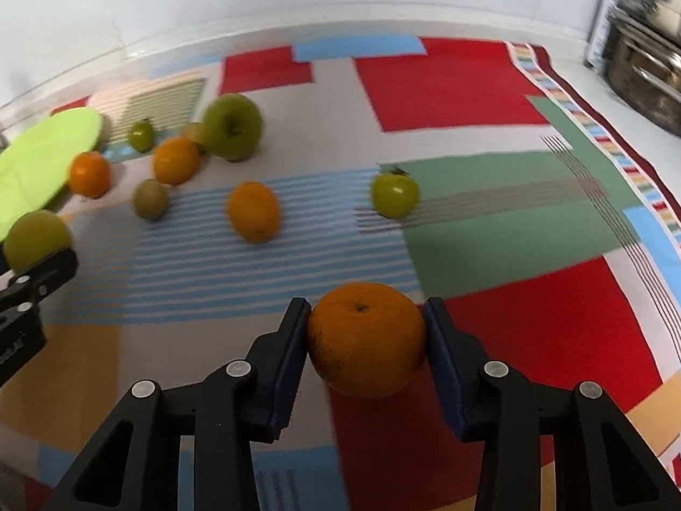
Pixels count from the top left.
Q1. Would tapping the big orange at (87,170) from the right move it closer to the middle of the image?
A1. no

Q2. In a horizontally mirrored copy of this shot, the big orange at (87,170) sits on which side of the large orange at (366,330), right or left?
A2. right

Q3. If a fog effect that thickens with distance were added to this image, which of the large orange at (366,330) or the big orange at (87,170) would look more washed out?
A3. the big orange

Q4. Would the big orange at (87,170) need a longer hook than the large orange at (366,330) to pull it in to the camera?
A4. yes

